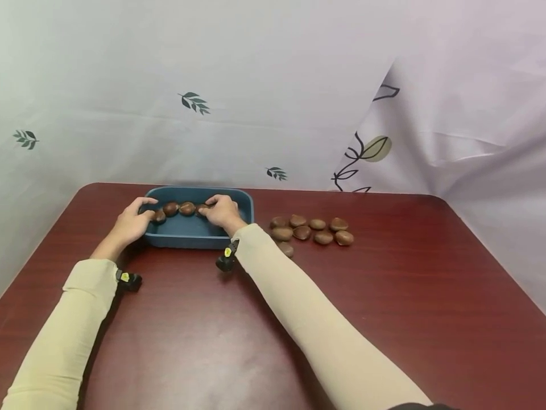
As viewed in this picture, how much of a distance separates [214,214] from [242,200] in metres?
0.115

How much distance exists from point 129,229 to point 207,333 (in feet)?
0.803

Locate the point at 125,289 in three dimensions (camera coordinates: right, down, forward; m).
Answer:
(-0.267, 0.170, 0.447)

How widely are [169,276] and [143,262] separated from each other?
0.065m

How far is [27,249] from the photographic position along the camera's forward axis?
1.457 ft

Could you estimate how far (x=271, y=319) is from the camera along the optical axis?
0.465 metres

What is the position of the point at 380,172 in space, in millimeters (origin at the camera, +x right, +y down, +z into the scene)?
(277, -95, 719)

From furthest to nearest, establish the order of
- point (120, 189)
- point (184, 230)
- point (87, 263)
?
point (120, 189) → point (184, 230) → point (87, 263)

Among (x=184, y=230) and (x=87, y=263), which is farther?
(x=184, y=230)

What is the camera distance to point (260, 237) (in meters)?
0.449

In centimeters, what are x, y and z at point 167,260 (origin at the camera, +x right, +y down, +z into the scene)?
(-21.6, 12.7, 51.5)

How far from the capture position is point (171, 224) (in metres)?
0.583

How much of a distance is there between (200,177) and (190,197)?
0.260ft

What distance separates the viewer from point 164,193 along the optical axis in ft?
1.916

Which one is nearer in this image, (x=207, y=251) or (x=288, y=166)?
(x=207, y=251)

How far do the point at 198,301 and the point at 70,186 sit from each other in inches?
17.40

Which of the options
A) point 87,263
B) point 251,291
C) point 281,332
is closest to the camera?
point 87,263

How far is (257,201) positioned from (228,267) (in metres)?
0.291

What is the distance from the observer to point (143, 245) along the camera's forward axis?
0.523 metres

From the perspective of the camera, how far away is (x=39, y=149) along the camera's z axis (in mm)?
467

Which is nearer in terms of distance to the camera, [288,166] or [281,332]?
[281,332]

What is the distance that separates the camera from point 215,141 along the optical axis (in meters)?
0.591

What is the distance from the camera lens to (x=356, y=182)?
29.48 inches
